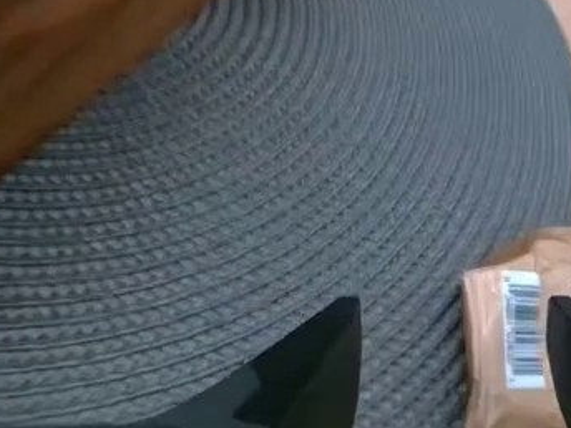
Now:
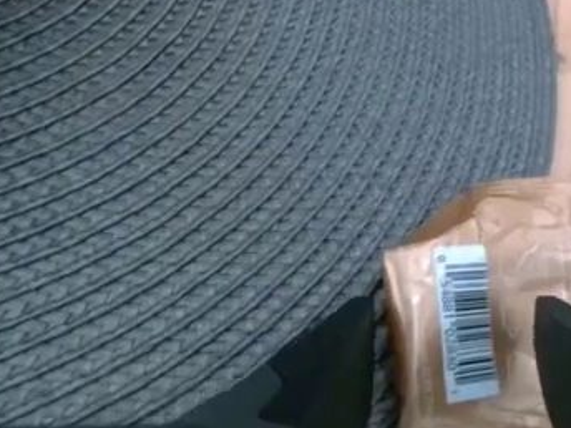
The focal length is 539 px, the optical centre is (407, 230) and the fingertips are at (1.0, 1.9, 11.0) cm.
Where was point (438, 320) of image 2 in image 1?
[502, 325]
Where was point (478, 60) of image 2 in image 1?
[527, 129]
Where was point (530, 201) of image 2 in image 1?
out of view
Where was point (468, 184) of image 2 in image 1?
[522, 226]
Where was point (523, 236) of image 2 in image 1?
[568, 270]
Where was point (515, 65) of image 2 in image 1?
[556, 134]
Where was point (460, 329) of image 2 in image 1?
[518, 333]
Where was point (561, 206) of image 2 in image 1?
out of view
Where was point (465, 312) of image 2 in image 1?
[522, 321]
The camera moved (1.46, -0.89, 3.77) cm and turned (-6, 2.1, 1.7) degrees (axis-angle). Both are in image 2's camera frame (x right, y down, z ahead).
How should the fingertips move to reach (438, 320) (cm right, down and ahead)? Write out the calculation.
Match in image 1: (502, 325)
Lens distortion: small
With the camera's turn undone = (502, 325) rotated by (6, -2.1, -1.7) degrees = (483, 265)
Shift in y = 265 − 320 = -55 px
Pixels from centre = 265 − 230 = 35 px
Depth = (focal length × move down − pixels from centre × move ahead) / shift = (539 × (-0.89) − 35 × 3.77) / (-55) = (-479.71 − 131.95) / (-55) = -611.66 / (-55) = 11.1 cm
Right of the camera = (x − centre x) × depth / focal length = (438 − 407) × 11.1 / 539 = 0.6 cm
Down from the camera = (y − centre y) × depth / focal length = (320 − 230) × 11.1 / 539 = 1.9 cm
From the fingertips = (right, down, depth) − fingertips = (0.6, 1.9, 11.1) − (1.0, 1.9, 11.0) = (-0.4, 0.0, 0.1) cm
If I closed now, would that point be between the fingertips? yes
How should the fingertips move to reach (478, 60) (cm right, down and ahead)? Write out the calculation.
Match in image 1: (527, 129)
Lens distortion: small
With the camera's turn undone = (527, 129) rotated by (6, -2.1, -1.7) degrees = (505, 67)
Shift in x = 505 − 478 = 27 px
Pixels from centre = 505 − 407 = 98 px
Depth = (focal length × move right − pixels from centre × move ahead) / shift = (539 × 1.46 − 98 × 3.77) / 27 = (786.94 − 369.46) / 27 = 417.48 / 27 = 15.5 cm
Right of the camera = (x − centre x) × depth / focal length = (478 − 407) × 15.5 / 539 = 2.0 cm
Down from the camera = (y − centre y) × depth / focal length = (60 − 230) × 15.5 / 539 = -4.9 cm
From the fingertips = (right, down, depth) − fingertips = (2.0, -4.9, 15.5) − (1.0, 1.9, 11.0) = (1.0, -6.8, 4.5) cm
If I closed now, would that point be between the fingertips? no
